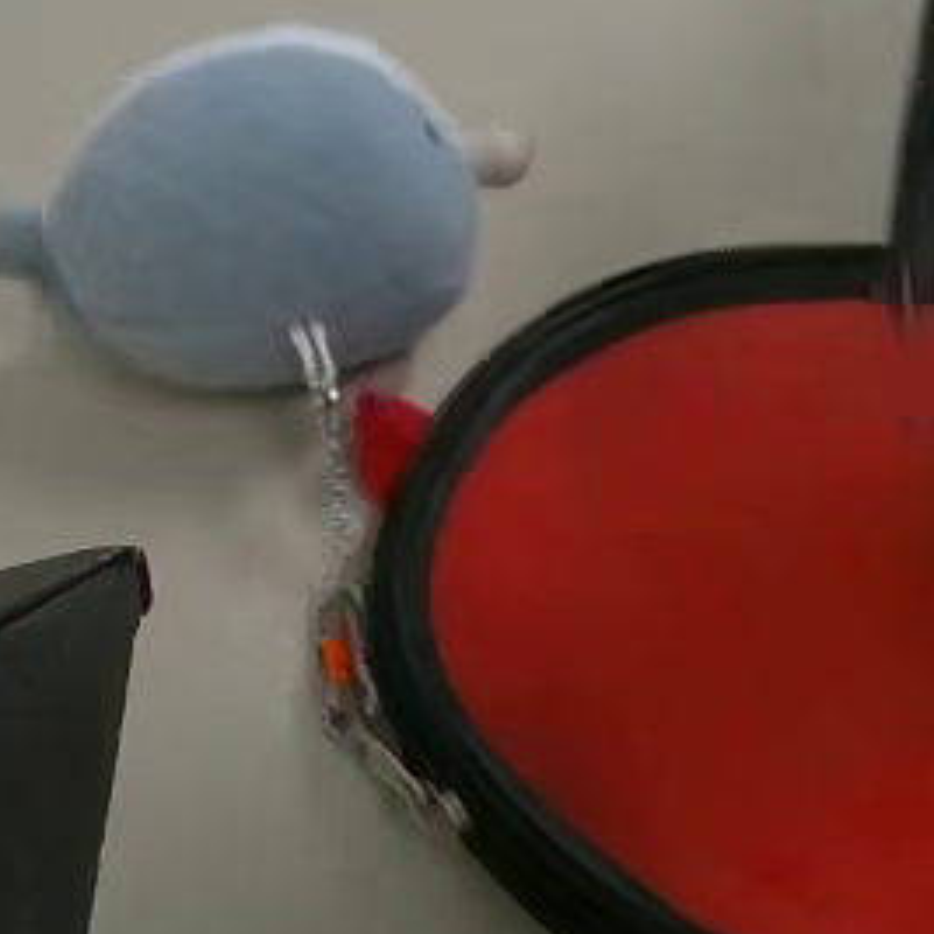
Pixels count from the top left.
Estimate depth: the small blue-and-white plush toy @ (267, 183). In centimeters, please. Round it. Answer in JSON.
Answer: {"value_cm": 24}
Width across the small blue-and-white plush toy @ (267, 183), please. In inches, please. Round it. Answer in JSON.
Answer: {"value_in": 3}
